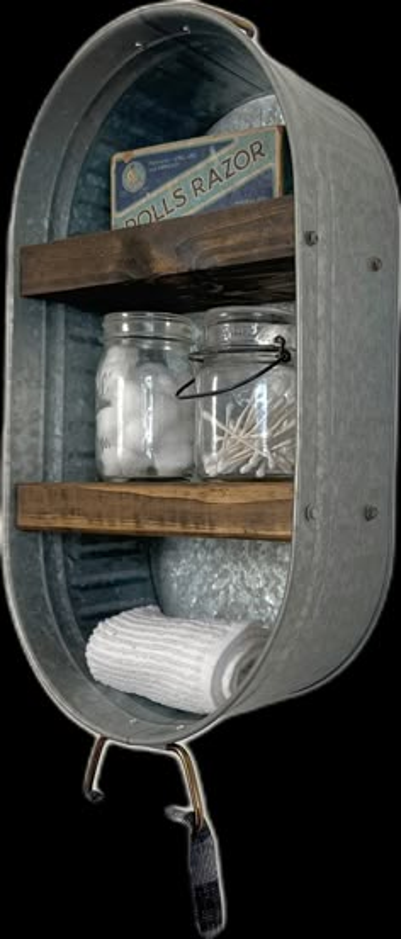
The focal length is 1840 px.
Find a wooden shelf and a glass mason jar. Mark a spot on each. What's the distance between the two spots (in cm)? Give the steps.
Wooden shelf: pixel (160, 508), depth ≈ 180.1 cm
Glass mason jar: pixel (247, 394), depth ≈ 182.0 cm
Gap across the image ≈ 14.1 cm
Depth gap = 182.0 - 180.1 = 1.9 cm
Distance = √(gap across the image² + depth gap²) = √(14.1² + 1.9²) = 14.2 cm
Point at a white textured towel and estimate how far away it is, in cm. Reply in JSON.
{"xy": [174, 657], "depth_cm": 181.8}
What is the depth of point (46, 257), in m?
1.901
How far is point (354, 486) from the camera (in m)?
1.749
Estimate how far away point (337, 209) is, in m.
1.727
